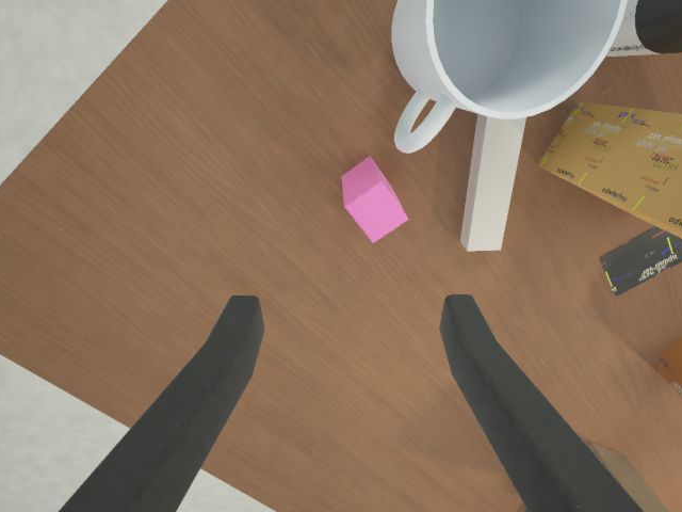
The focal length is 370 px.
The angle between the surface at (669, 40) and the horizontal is 60 degrees.
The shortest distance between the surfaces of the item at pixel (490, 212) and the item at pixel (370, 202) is 0.063 metres.
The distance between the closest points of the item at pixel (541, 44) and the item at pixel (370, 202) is 0.019 metres.
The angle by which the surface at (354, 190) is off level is 90 degrees.
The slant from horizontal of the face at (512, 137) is 0 degrees.
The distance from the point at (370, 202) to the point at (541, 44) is 0.139 metres.
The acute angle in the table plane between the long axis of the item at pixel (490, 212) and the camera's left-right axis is 89 degrees.
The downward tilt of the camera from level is 63 degrees.
